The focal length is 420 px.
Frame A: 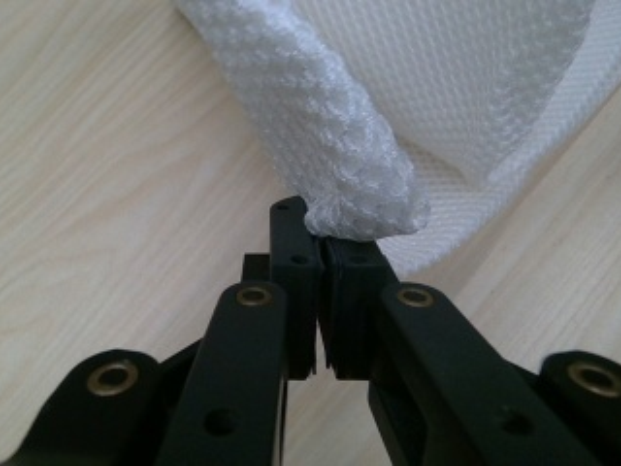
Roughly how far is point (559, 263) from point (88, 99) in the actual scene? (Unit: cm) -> 22.4
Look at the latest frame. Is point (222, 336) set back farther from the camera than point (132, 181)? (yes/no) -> no
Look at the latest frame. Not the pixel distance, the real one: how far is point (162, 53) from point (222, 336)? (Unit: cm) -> 19.0
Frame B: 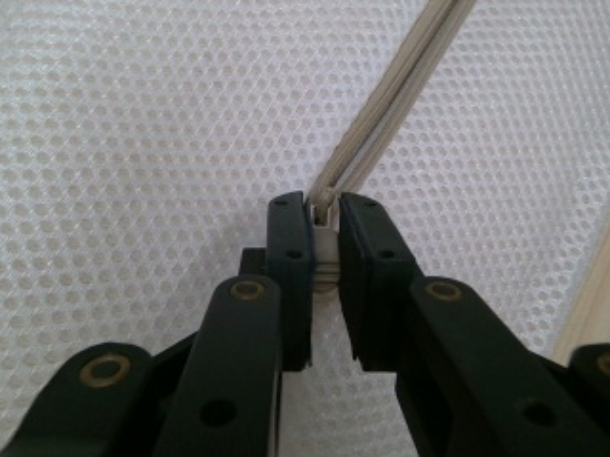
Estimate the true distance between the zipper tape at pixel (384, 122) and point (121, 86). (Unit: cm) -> 7.7
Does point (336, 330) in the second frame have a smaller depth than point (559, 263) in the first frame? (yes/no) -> yes
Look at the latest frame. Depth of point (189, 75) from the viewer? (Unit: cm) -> 11.9
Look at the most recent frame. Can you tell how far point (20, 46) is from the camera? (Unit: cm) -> 11.1
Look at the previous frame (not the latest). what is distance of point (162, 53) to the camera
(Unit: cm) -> 20.8
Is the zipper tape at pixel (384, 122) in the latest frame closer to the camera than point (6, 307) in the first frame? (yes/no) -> yes
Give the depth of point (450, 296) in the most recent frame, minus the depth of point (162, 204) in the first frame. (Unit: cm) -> -11.2
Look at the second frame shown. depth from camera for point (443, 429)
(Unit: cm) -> 6.5
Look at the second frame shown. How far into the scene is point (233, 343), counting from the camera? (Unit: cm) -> 6.0
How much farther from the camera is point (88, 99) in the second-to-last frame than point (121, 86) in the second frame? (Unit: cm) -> 8.7
